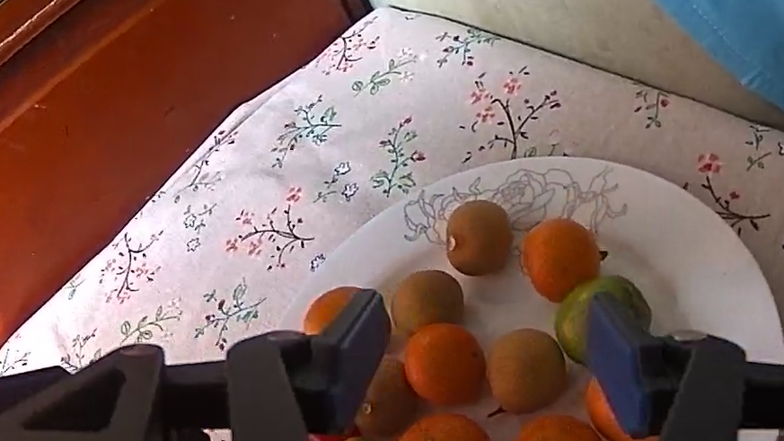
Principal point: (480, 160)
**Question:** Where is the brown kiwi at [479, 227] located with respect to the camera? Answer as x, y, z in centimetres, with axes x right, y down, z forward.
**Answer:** (-0.1, 3.1, 26.0)

